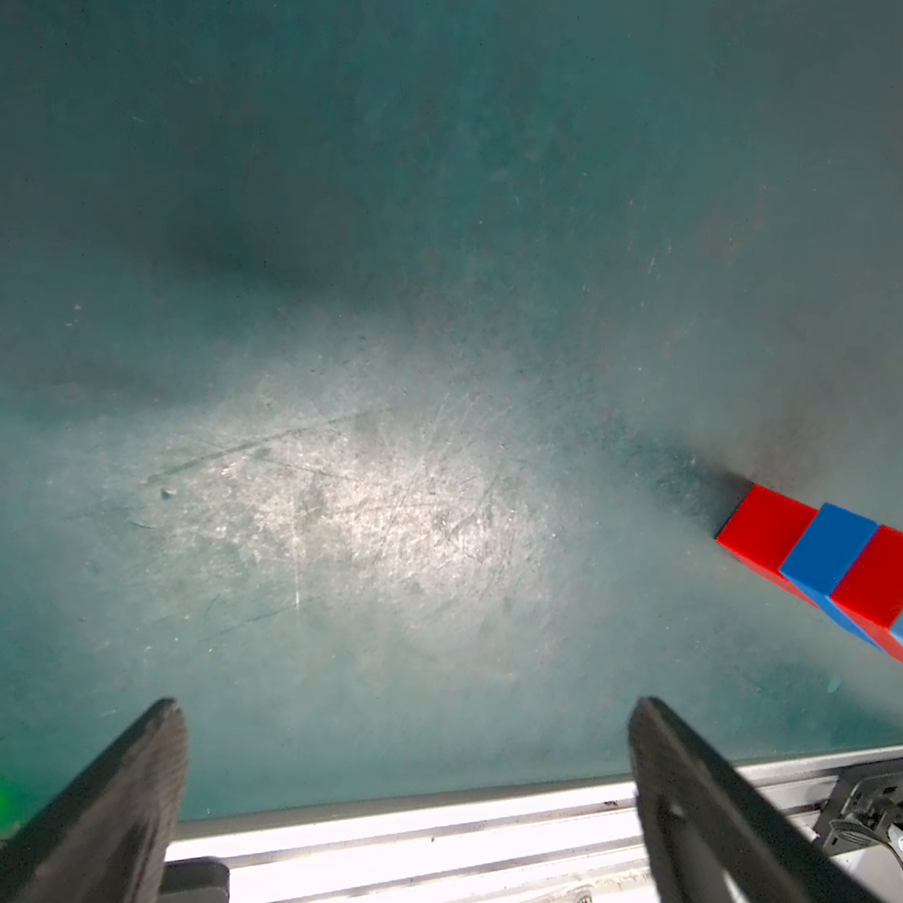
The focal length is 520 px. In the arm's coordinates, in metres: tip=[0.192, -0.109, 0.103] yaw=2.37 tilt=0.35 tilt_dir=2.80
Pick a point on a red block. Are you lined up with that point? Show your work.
Red block: pixel (769, 522)
Spot straight below the gripper: (323, 519)
Offset right in the picture ~ 0.191 m
Offset up in the picture ~ -0.024 m
Picture right, in the arm's axes = (cos(yaw), sin(yaw)) = (cos(2.37), sin(2.37)) = (-0.717, 0.697)
Picture up, in the arm's axes = (-sin(yaw), cos(yaw)) = (-0.697, -0.717)
Move = offset right * picture right + offset up * picture up = 0.191 * (-0.717, 0.697) + (-0.024) * (-0.697, -0.717) = (-0.120, 0.150) m
Goal = tip + move = (0.192, -0.109) + (-0.120, 0.150) = (0.072, 0.041) m
Distance to move = sqrt((-0.120)**2 + 0.150**2) = 0.192 m
Lined up (within 0.02 m)? 0.192 >= 0.02, so no
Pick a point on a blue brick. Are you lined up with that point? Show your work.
Blue brick: pixel (830, 545)
Spot straight below the gripper: (323, 519)
Offset right in the picture ~ 0.180 m
Offset up in the picture ~ -0.016 m
Picture right, in the arm's axes = (cos(yaw), sin(yaw)) = (cos(2.37), sin(2.37)) = (-0.717, 0.697)
Picture up, in the arm's axes = (-sin(yaw), cos(yaw)) = (-0.697, -0.717)
Move = offset right * picture right + offset up * picture up = 0.180 * (-0.717, 0.697) + (-0.016) * (-0.697, -0.717) = (-0.118, 0.137) m
Goal = tip + move = (0.192, -0.109) + (-0.118, 0.137) = (0.074, 0.028) m
Distance to move = sqrt((-0.118)**2 + 0.137**2) = 0.181 m
Lined up (within 0.02 m)? 0.181 >= 0.02, so no
